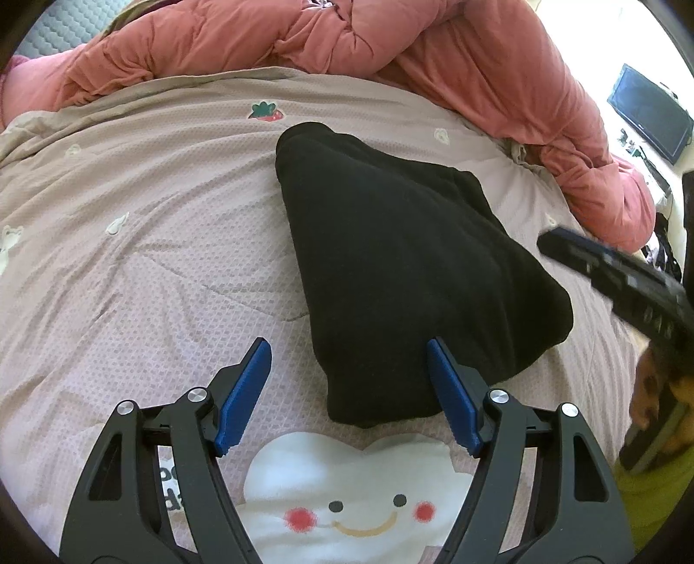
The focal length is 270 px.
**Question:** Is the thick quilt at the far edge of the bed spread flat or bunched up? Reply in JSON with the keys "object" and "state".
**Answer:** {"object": "quilt", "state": "bunched up"}

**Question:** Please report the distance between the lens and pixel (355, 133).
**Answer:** 31.1 centimeters

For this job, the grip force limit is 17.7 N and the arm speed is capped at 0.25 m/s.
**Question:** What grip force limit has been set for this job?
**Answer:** The grip force limit is 17.7 N.

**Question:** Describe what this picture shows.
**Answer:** A black piece of cloth lies on a bed with a pale printed sheet, with two gripper fingers with blue pads in front, a pinkish-red quilt behind and a person's hand at the right.

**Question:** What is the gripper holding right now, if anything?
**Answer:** The gripper isn't holding anything.

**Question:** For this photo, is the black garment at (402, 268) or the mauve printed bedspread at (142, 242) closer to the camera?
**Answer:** the black garment

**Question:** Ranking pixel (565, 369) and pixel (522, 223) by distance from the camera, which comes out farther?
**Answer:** pixel (522, 223)

